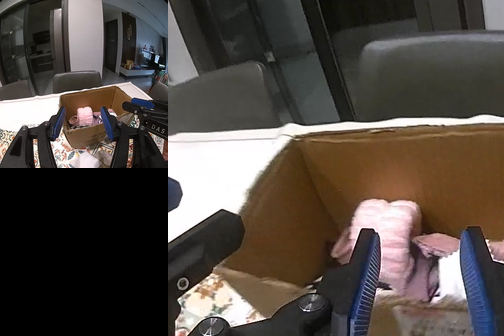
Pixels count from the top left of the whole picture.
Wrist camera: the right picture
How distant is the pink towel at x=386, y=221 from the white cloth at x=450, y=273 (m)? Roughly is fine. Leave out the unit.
0.07
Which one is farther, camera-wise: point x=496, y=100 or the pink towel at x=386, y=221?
point x=496, y=100
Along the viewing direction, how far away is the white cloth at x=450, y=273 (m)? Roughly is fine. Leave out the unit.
0.25
